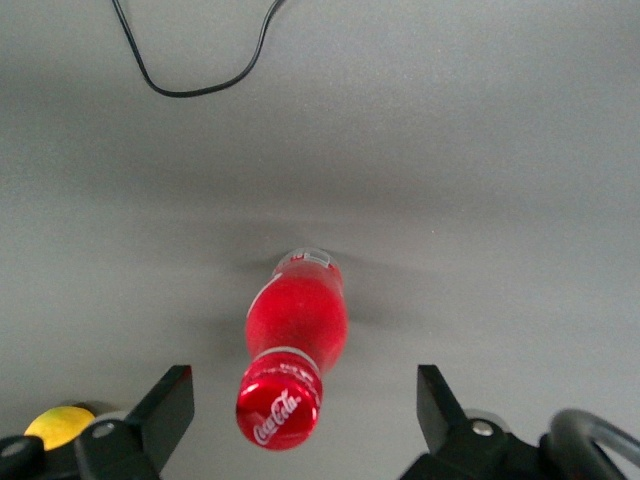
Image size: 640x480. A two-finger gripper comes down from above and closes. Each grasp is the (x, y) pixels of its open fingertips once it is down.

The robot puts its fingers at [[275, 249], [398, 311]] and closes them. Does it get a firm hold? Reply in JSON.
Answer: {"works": false, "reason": "misses"}

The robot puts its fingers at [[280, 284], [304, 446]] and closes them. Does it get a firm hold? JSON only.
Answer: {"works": true}

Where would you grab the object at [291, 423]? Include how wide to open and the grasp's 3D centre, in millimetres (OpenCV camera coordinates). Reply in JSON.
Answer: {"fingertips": [[225, 343], [351, 366]], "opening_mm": 48, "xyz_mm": [-14, 44, 146]}

